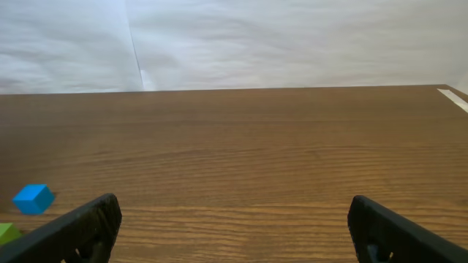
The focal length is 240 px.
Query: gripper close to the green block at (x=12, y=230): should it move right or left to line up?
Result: Left.
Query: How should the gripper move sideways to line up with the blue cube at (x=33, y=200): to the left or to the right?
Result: Left.
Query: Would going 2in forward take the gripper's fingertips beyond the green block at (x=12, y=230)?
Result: No.
